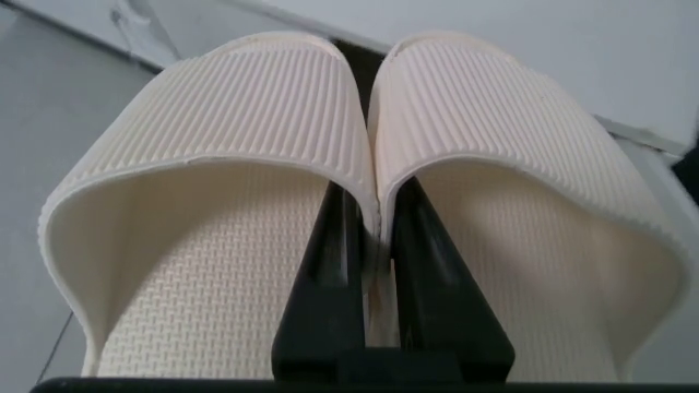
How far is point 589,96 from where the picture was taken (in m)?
0.320

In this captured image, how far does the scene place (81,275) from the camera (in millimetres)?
143

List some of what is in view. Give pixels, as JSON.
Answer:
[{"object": "cream slippers", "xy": [262, 120]}]

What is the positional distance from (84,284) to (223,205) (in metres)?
0.064

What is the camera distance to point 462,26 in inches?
14.61

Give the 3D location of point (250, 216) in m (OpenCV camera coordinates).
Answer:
(-0.047, 0.011, 0.175)

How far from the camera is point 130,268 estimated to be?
0.520ft

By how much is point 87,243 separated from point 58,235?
16 mm

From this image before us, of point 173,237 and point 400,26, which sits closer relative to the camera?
point 173,237

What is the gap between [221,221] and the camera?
171 mm

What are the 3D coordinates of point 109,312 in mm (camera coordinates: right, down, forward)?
(-99, 50, 148)

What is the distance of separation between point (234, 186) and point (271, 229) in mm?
34

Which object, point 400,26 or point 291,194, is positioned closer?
point 291,194

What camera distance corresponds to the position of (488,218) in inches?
6.17

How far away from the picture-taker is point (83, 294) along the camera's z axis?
143 mm

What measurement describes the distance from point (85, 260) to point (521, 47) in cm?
39.3

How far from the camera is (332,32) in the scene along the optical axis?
1.237 ft
